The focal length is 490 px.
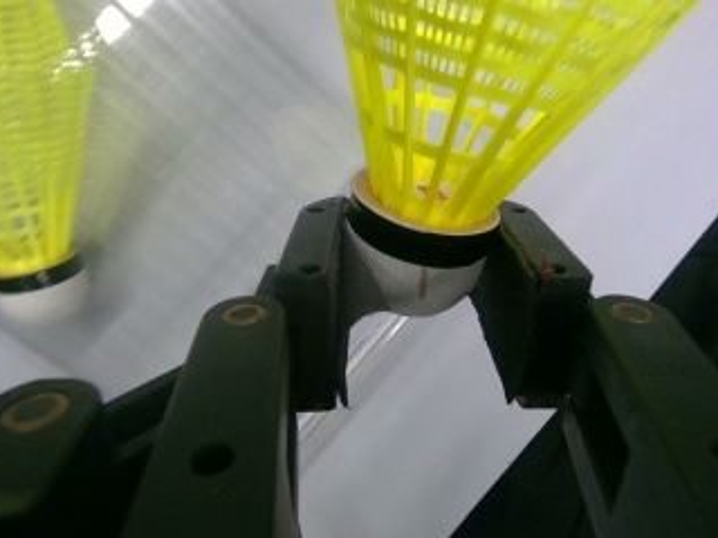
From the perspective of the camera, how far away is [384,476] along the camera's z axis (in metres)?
0.207

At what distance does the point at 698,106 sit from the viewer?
0.970ft

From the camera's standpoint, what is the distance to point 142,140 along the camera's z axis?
187 millimetres

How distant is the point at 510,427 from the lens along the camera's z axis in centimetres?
23.0

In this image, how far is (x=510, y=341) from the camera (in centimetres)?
9.1

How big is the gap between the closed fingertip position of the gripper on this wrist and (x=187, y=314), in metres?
0.112

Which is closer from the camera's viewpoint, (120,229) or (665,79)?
(120,229)

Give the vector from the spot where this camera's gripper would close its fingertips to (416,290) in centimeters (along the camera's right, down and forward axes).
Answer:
(0.0, 0.9, -0.8)

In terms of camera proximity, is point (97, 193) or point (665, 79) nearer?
point (97, 193)

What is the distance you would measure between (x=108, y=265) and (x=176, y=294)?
0.025 meters

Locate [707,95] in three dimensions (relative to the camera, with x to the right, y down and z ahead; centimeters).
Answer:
(22.6, -11.3, 30.0)

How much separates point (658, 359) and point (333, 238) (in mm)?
58

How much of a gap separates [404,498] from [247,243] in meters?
0.128

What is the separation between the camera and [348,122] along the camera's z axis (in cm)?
21.6

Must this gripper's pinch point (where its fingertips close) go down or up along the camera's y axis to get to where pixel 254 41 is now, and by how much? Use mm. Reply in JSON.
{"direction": "up", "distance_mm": 90}

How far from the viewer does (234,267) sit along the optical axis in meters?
0.194

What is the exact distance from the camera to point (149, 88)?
189mm

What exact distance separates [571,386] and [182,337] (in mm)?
145

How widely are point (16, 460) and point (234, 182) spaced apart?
15.5cm

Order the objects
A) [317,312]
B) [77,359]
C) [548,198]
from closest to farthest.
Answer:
[317,312] < [77,359] < [548,198]

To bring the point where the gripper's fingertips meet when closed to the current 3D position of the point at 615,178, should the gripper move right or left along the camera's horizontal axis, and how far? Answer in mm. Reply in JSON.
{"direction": "right", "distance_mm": 134}

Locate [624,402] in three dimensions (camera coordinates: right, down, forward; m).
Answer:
(0.035, 0.018, 0.062)

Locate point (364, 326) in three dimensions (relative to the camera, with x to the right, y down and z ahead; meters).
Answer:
(0.003, 0.025, 0.209)

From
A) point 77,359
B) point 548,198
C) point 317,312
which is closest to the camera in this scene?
point 317,312

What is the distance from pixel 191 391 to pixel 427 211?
5.3cm

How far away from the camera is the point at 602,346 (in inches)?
2.80
